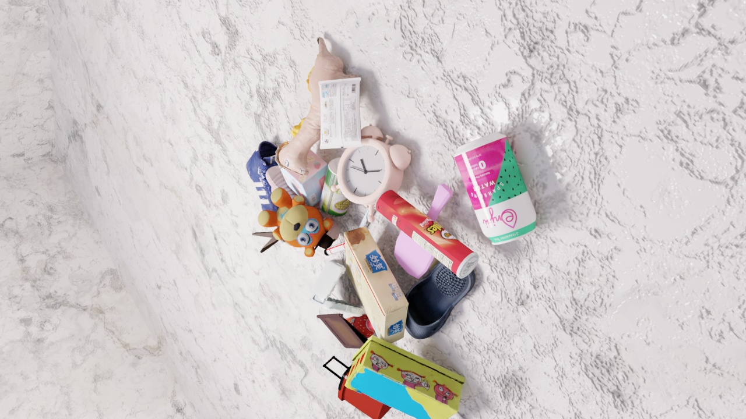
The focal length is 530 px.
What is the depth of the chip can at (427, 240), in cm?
96.6
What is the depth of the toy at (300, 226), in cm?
119.7
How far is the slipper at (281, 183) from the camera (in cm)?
129.3
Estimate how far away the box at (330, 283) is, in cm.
125.6
